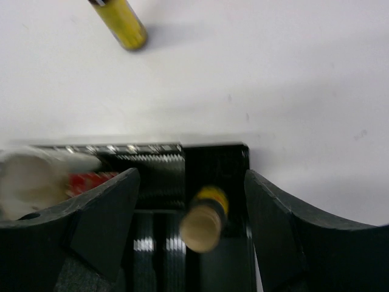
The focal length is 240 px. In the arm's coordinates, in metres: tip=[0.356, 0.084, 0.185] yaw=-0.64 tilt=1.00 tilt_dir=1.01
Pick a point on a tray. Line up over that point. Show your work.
Tray: at (216, 159)
Going straight down, the gripper lands at: (212, 173)
Offset right in the image ≈ 0.006 m
Offset up in the image ≈ 0.019 m
Image right, in the arm's axes = (cos(yaw), sin(yaw)) = (cos(-0.64), sin(-0.64)) = (0.802, -0.597)
Image up, in the arm's axes = (-sin(yaw), cos(yaw)) = (0.597, 0.802)
Move = offset right × image right + offset up × image up = 0.006 × (0.802, -0.597) + 0.019 × (0.597, 0.802) = (0.016, 0.012) m
Goal = tip + move = (0.356, 0.084) + (0.016, 0.012) = (0.372, 0.096) m
Distance to move = √(0.016² + 0.012²) = 0.02000 m
Lined up before moving (within 0.02 m)? 0.02000 ≥ 0.02, so no
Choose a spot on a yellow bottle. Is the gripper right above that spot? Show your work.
Yellow bottle: at (205, 216)
Going straight down, the gripper lands at: (212, 173)
Offset right in the image ≈ 0.006 m (measured in the arm's xy plane; from this camera angle, the point appears left of the landing spot)
Offset up in the image ≈ -0.030 m
Image right, in the arm's axes = (cos(yaw), sin(yaw)) = (cos(-0.64), sin(-0.64)) = (0.802, -0.597)
Image up, in the arm's axes = (-sin(yaw), cos(yaw)) = (0.597, 0.802)
Move = offset right × image right + offset up × image up = 0.006 × (0.802, -0.597) + (-0.030) × (0.597, 0.802) = (-0.013, -0.028) m
Goal = tip + move = (0.356, 0.084) + (-0.013, -0.028) = (0.343, 0.056) m
Distance to move = √((-0.013)² + (-0.028)²) = 0.031 m
Lined up (within 0.02 m)? 0.031 ≥ 0.02, so no
